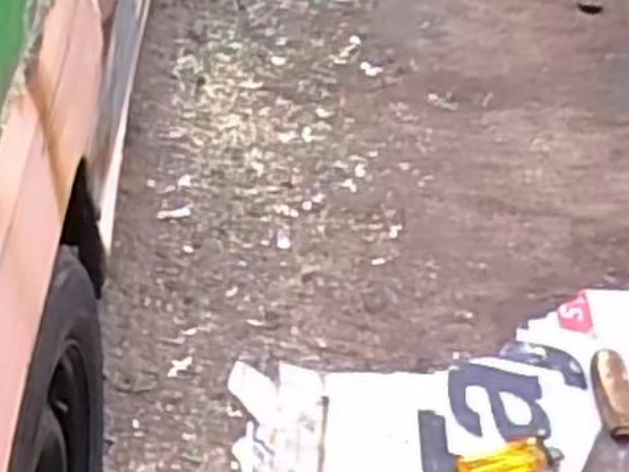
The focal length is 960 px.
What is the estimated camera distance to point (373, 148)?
165.0 centimetres

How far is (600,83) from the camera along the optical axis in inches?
69.83

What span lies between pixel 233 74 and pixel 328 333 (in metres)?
0.591

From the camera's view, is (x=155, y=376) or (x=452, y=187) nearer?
(x=155, y=376)

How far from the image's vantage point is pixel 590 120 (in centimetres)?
170.9

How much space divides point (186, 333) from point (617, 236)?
67.6cm

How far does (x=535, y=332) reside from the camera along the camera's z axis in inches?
33.42

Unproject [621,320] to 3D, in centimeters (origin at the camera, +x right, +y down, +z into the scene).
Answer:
(25.6, 7.2, 85.7)

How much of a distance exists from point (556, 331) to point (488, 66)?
1.018 metres

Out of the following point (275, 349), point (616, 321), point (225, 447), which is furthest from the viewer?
point (275, 349)

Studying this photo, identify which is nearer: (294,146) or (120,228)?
(120,228)

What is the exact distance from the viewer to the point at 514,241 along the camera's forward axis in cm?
152.7

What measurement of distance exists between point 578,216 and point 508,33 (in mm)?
437

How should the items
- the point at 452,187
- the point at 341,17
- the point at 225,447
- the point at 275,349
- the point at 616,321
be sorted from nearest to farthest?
1. the point at 616,321
2. the point at 225,447
3. the point at 275,349
4. the point at 452,187
5. the point at 341,17

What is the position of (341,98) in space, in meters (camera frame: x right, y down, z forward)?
(0.045, -0.243, 1.732)

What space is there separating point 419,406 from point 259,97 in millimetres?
1039

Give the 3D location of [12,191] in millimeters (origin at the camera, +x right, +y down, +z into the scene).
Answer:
(-176, -27, 546)

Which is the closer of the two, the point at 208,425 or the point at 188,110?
the point at 208,425

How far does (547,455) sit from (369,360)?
62.1 cm

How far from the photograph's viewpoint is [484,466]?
2.491 ft

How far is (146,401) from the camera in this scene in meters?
1.305

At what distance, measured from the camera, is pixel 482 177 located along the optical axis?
160.4cm

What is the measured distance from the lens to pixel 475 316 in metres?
1.450
